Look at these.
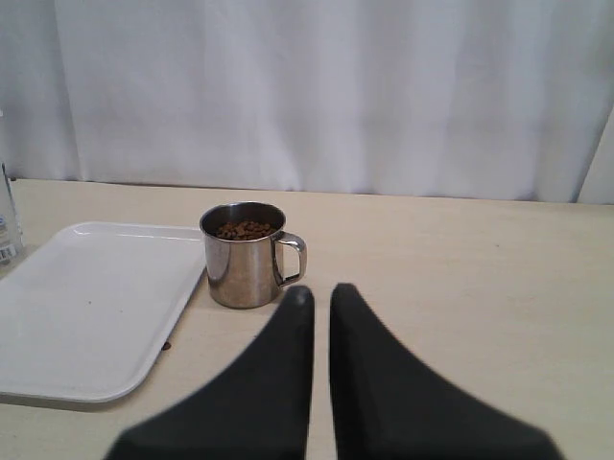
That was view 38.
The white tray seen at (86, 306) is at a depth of 468 mm.
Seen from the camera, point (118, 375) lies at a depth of 389 mm.
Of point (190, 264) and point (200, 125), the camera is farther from point (200, 125).
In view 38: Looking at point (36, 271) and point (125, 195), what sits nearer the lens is point (36, 271).
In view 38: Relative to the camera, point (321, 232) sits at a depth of 615 mm.
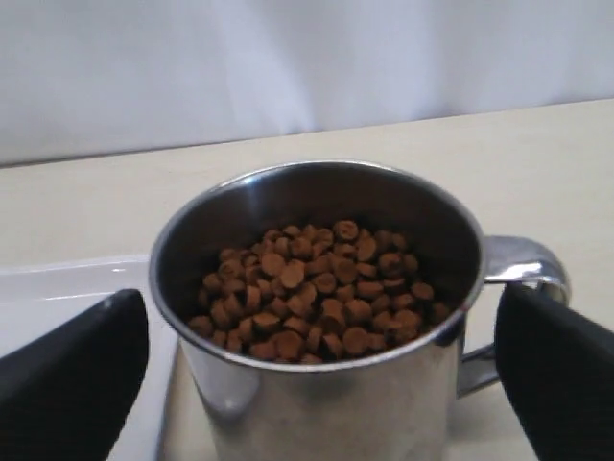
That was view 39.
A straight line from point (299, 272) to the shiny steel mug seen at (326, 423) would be 54 mm long.
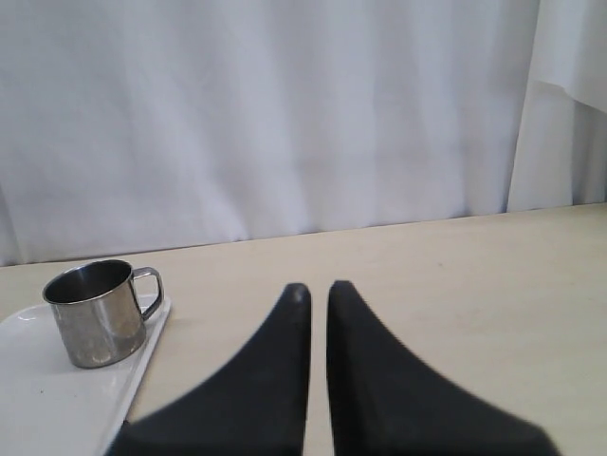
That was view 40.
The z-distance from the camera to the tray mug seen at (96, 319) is 446 mm.
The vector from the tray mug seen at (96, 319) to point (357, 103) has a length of 417 mm.
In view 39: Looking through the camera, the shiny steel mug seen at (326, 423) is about 102 mm away.
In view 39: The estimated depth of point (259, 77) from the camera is 363 mm.
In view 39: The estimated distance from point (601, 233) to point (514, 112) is 172 mm.
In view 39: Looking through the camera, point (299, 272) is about 148 mm away.
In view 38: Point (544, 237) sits 613 mm from the camera.
